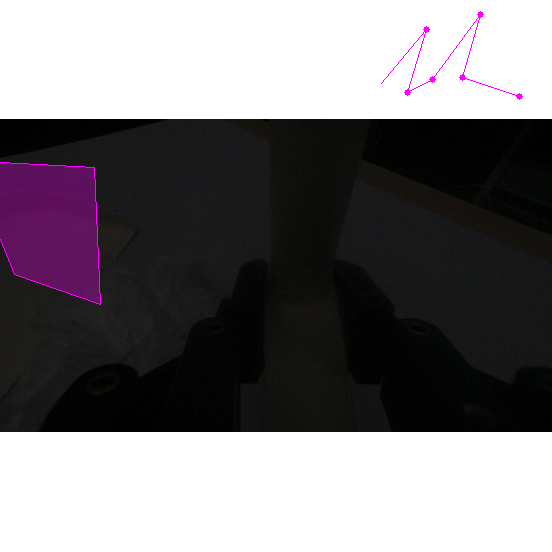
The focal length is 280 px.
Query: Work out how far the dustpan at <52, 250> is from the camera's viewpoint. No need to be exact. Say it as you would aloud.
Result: Twenty-four centimetres.
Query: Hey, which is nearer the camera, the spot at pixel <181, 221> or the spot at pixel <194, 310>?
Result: The spot at pixel <194, 310>.
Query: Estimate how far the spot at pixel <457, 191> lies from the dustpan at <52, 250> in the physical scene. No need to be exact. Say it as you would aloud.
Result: One hundred seventy centimetres.
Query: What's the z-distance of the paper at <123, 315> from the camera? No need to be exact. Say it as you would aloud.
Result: Nineteen centimetres.
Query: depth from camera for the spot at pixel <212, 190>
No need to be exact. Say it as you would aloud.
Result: Thirty-two centimetres.
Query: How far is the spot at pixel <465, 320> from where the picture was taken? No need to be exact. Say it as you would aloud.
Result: Twenty-one centimetres.
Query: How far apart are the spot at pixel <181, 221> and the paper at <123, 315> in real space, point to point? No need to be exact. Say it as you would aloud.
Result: Twelve centimetres.
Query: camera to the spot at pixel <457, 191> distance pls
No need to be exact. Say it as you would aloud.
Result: One hundred forty-five centimetres.
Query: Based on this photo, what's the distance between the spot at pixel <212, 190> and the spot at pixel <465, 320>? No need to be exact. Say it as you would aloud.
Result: Twenty-eight centimetres.
